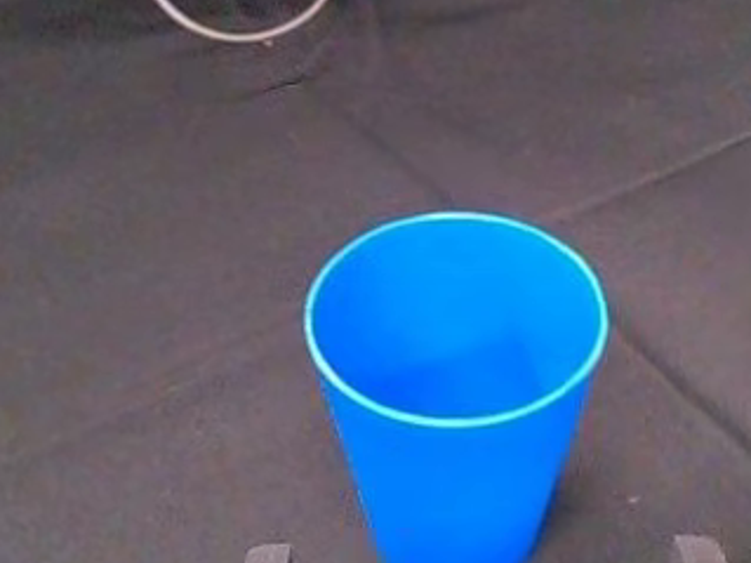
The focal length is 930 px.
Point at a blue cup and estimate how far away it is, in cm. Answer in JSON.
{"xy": [453, 323], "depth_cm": 23.8}
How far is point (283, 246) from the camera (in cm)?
33.9
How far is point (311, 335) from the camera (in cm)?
19.1
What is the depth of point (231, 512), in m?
0.26
